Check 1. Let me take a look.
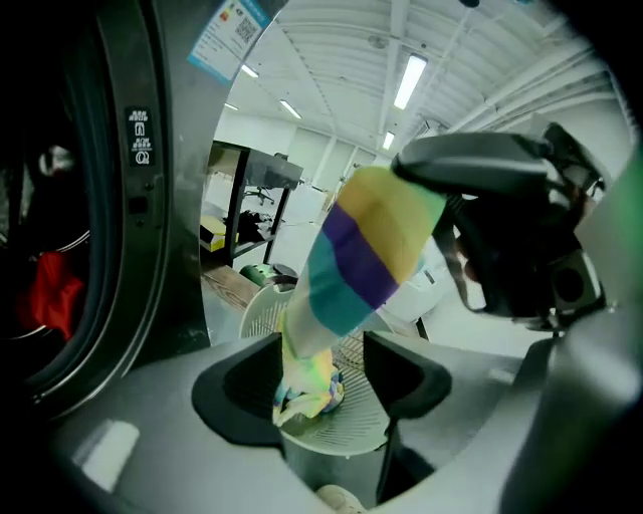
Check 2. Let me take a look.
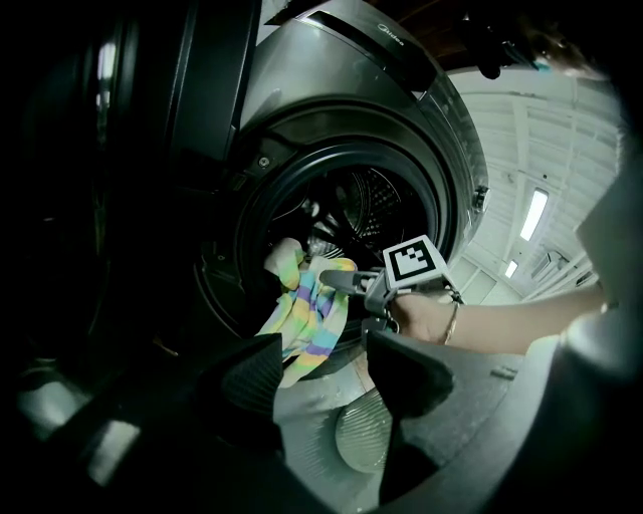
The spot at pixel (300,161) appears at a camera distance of fifteen centimetres.
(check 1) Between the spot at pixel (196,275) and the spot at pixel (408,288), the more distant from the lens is the spot at pixel (408,288).
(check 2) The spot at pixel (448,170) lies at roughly nineteen centimetres from the camera.
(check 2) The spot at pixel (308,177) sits sixteen centimetres from the camera.
